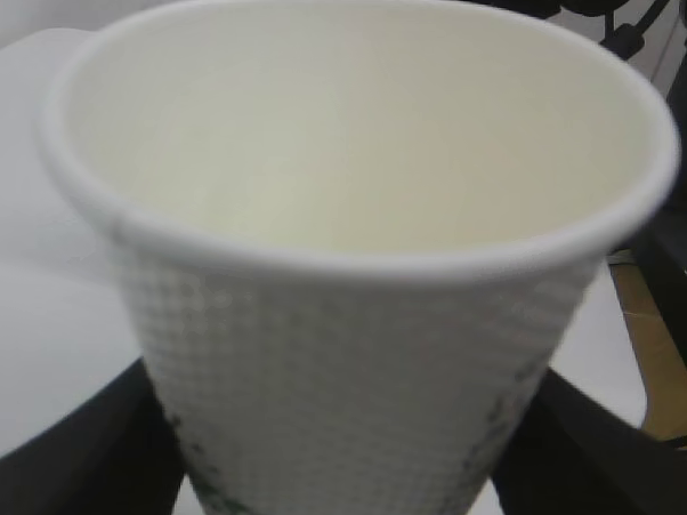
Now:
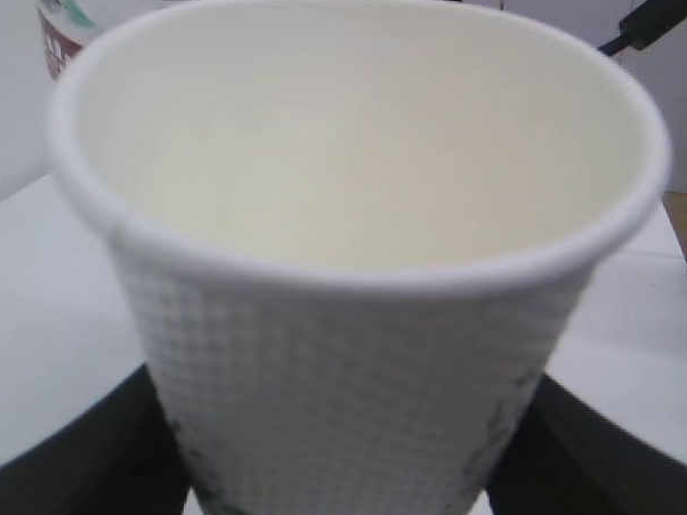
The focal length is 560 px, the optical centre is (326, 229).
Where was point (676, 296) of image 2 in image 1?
hidden
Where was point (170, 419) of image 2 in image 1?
on the gripper
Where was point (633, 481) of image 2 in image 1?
on the gripper
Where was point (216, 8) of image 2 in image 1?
moved
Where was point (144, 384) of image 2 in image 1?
on the gripper
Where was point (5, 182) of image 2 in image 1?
out of view
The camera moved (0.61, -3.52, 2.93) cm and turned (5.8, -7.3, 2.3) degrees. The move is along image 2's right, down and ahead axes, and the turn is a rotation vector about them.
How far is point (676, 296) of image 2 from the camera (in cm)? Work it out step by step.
In image 1: hidden, so can't triangulate
Depth ≈ 38.9 cm
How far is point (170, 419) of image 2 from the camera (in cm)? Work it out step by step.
In image 1: it moves with the camera, so can't triangulate
Depth ≈ 8.8 cm
